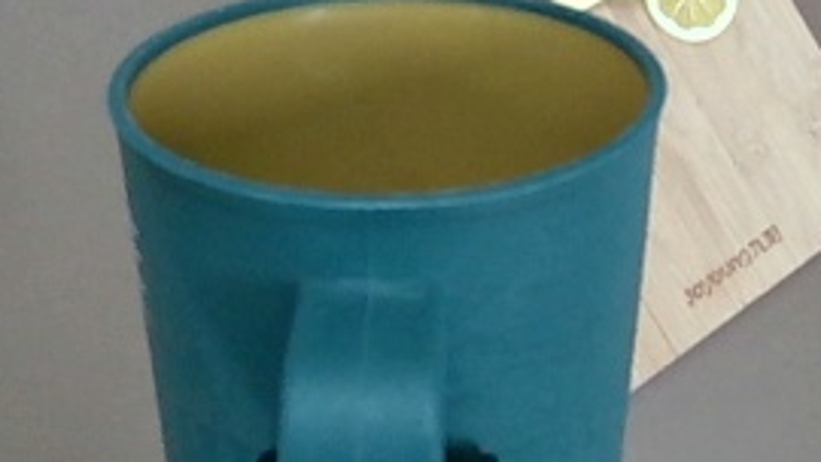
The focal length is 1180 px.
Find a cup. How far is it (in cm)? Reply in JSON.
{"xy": [336, 253], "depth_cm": 13.8}
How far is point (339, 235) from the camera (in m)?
0.137
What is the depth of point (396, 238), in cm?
13.7
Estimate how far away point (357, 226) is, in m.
0.136
